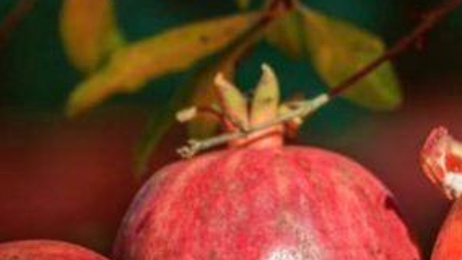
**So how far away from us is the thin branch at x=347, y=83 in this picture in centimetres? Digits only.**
63.2

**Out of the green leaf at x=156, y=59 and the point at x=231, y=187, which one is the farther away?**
green leaf at x=156, y=59

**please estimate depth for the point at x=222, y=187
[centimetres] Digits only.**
57.5

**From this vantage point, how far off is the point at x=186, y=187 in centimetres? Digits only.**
57.9

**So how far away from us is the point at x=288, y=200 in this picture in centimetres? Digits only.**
57.1

